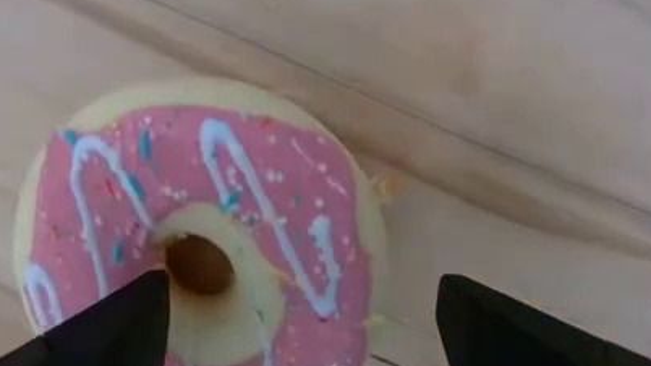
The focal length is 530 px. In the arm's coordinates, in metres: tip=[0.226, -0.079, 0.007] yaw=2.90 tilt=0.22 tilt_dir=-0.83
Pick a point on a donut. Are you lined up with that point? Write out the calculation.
Donut: at (193, 180)
Spot straight below the gripper: (308, 295)
Gap right in the picture ≈ -0.021 m
Gap up in the picture ≈ 0.026 m
Picture right, in the arm's axes = (cos(yaw), sin(yaw)) = (cos(2.90), sin(2.90)) = (-0.971, 0.239)
Picture up, in the arm's axes = (-sin(yaw), cos(yaw)) = (-0.239, -0.971)
Move = gap right * picture right + gap up * picture up = -0.021 * (-0.971, 0.239) + 0.026 * (-0.239, -0.971) = (0.014, -0.030) m
Goal = tip + move = (0.226, -0.079) + (0.014, -0.030) = (0.240, -0.109) m
Distance to move = sqrt(0.014^2 + (-0.030)^2) = 0.033 m
Lined up (within 0.02 m)? 0.033 >= 0.02, so no
